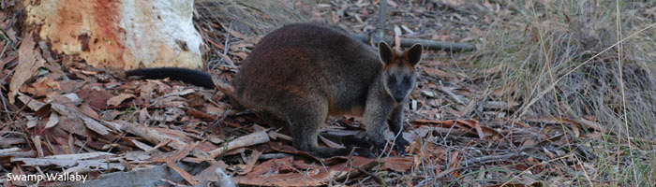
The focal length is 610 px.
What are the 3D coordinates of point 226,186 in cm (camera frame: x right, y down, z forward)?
(-55, 50, 330)

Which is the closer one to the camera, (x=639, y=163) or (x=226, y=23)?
(x=639, y=163)

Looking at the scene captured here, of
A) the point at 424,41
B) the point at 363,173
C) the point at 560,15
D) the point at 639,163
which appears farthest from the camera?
the point at 424,41

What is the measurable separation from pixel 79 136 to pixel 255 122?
4.22 ft

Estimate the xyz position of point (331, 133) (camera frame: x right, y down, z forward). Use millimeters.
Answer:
(26, 314, 4824)

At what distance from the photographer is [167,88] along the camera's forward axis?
4.78 meters

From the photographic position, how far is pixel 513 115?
519 centimetres

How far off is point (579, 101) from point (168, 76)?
3476mm

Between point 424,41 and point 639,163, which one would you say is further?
point 424,41

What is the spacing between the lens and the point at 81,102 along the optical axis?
425 cm

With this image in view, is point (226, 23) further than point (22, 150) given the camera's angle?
Yes

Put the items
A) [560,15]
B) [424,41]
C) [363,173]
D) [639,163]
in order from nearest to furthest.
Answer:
1. [639,163]
2. [363,173]
3. [560,15]
4. [424,41]

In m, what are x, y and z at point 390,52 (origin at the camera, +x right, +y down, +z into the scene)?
(0.44, -0.29, 4.33)

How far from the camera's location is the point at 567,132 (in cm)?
484

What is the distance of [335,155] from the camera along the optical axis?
4.26 meters

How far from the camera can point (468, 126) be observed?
492cm

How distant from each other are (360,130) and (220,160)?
5.09 feet

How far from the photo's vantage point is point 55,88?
4367mm

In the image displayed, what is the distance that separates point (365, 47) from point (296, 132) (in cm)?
92

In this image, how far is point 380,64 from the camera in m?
4.59

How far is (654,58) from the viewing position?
5312mm

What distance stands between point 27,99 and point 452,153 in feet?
9.64

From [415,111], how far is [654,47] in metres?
2.16
